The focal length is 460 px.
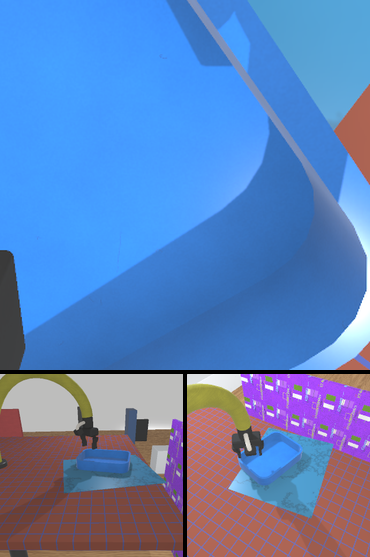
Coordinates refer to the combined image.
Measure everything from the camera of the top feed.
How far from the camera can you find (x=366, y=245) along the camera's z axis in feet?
0.369

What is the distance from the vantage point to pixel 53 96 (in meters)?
0.131

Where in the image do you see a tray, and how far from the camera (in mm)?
(23, 134), 135 mm

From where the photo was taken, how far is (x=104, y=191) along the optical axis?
0.473ft

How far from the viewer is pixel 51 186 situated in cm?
14.2

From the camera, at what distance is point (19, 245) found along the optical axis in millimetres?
150

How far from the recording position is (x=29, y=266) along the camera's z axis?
0.154m

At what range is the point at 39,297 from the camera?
15.9cm
